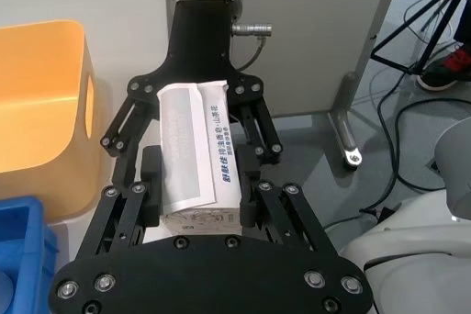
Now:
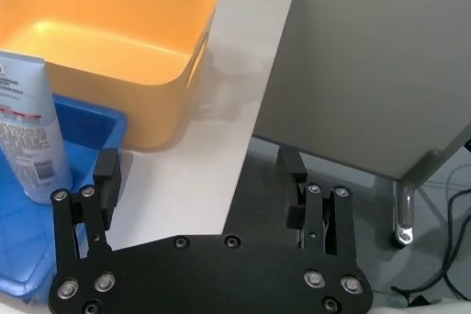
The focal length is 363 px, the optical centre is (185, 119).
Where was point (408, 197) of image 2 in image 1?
[343, 123]
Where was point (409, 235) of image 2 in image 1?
[358, 156]
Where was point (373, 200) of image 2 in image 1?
[317, 137]
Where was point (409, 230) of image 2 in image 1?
[356, 151]
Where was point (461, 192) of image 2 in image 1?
[383, 97]
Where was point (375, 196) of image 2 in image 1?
[317, 133]
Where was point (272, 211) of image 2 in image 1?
hidden
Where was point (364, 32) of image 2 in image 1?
out of view
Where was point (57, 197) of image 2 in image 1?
on the gripper
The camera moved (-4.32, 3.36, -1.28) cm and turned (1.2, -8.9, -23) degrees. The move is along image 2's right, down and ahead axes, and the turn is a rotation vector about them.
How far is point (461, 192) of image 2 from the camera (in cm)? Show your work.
Match in image 1: (383, 97)
Lens distortion: small
Corrected for the turn = (383, 97) rotated by (-1.2, 8.9, 23) degrees = (453, 202)
Parallax in y = 202 - 192 = 10 px
Pixels from centre = 202 - 119 = 83 px
Depth = (focal length * move down - pixels from centre * move ahead) / parallax = (363 * 3.36 - 83 * (-1.28)) / 10 = (1219.68 - (-106.24)) / 10 = 1325.92 / 10 = 132.6 cm
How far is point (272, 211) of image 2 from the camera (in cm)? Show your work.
Match in image 1: hidden, so can't triangulate
Estimated depth: about 120.0 cm
